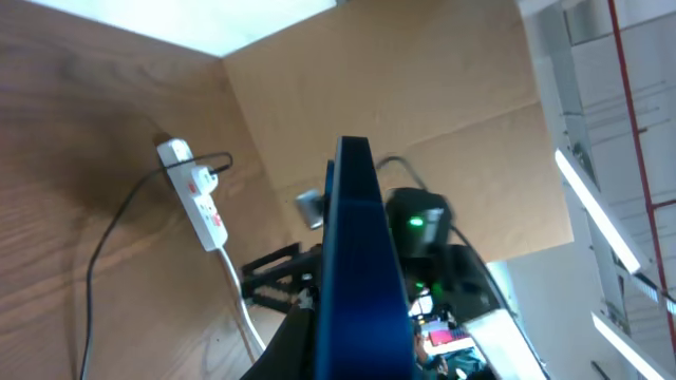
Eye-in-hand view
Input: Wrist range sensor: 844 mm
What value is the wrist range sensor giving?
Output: 844 mm
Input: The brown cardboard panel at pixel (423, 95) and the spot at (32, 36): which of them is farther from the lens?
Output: The brown cardboard panel at pixel (423, 95)
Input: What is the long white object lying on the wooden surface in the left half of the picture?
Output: It is a white power strip with a black cord plugged into it.
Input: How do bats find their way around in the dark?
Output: Many bats use echolocation, making sounds and listening for the echoes.
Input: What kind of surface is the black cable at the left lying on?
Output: A brown wood-grain surface.
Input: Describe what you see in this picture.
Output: A tilted view shows a white power strip on a brown wooden surface, with brown cardboard behind it, a dark blue gripper part and black equipment with green lights in front, and bright ceiling lights at the right.
